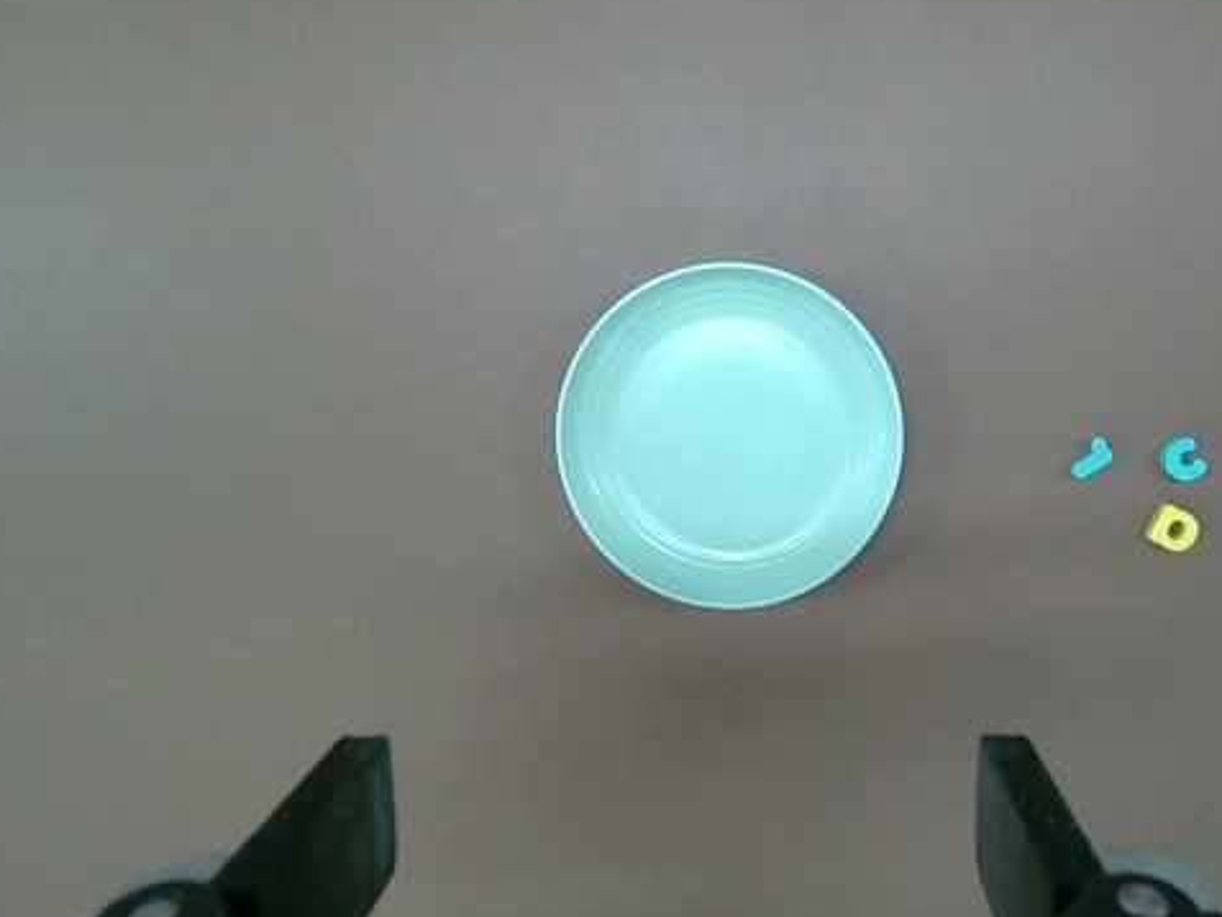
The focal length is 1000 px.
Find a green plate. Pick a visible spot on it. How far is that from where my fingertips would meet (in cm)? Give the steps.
Where the fingertips would meet: at (688, 758), depth: about 16.4 cm
Green plate: at (731, 439), depth: about 58.2 cm
Forward = object depth - fingertip depth = 58.2 - 16.4 = 41.8 cm
Right of the fingertips: about -0.1 cm
Down from the fingertips: about -2.9 cm
Distance = sqrt(forward^2 + right^2 + down^2) = sqrt(41.8^2 + (-0.1)^2 + (-2.9)^2) = 41.9 cm
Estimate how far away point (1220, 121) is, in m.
0.568
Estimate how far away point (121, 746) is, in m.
0.611
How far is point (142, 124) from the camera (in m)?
0.589
